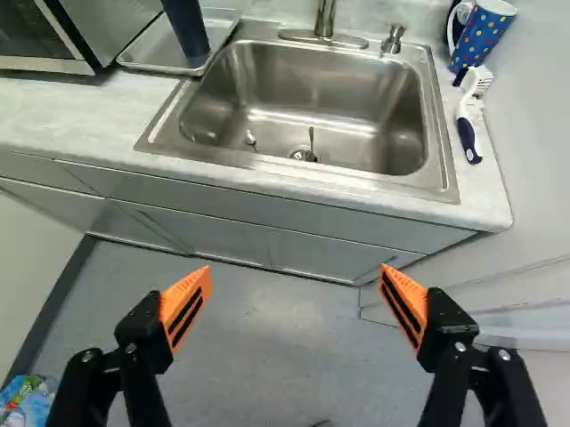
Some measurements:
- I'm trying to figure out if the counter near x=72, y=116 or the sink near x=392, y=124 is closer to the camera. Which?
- the counter
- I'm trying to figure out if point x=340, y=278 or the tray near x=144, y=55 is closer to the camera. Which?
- the tray near x=144, y=55
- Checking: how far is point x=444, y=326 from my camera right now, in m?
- 0.107 meters
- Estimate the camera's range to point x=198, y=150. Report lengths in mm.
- 423 millimeters
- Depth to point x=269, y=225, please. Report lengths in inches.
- 22.2 inches
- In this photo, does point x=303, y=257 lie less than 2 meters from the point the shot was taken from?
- yes
